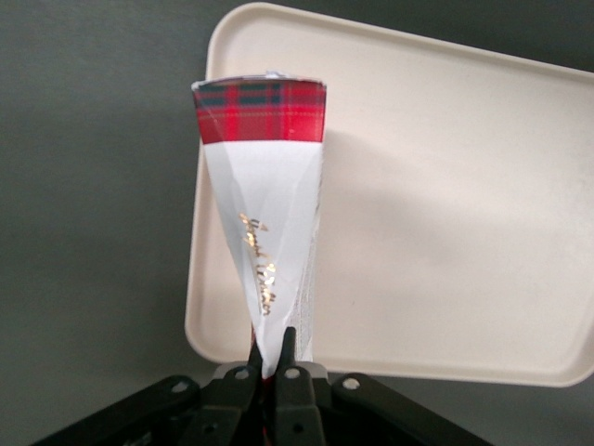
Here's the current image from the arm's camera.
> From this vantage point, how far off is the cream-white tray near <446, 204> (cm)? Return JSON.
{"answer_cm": 28.9}
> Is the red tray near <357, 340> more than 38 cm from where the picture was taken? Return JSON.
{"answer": null}
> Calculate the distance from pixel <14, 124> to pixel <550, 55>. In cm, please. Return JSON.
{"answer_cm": 38.2}
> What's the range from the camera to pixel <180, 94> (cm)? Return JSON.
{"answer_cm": 24.5}
